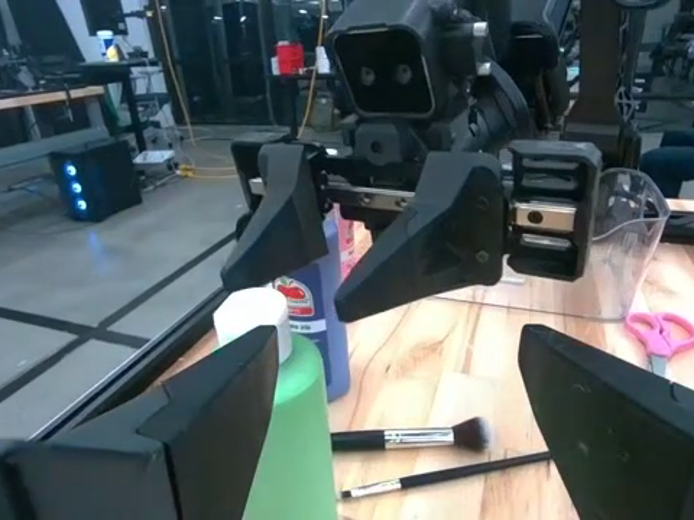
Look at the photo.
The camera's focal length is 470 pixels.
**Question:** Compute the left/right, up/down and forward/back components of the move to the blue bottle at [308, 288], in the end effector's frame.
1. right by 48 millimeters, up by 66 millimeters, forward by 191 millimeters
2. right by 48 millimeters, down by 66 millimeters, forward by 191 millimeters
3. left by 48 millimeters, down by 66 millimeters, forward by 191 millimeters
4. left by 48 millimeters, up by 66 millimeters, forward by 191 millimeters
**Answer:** 3

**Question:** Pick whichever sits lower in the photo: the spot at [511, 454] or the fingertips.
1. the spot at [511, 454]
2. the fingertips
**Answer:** 1

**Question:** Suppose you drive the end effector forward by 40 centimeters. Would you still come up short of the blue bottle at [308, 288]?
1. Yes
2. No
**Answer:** 2

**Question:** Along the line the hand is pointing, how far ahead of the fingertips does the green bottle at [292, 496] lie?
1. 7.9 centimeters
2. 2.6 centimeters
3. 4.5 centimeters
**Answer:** 3

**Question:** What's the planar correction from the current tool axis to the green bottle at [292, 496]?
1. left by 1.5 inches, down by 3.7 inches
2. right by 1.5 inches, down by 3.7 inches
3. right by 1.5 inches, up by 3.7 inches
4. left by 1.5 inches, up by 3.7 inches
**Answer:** 1

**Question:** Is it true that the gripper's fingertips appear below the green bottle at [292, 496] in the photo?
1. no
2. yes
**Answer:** 1

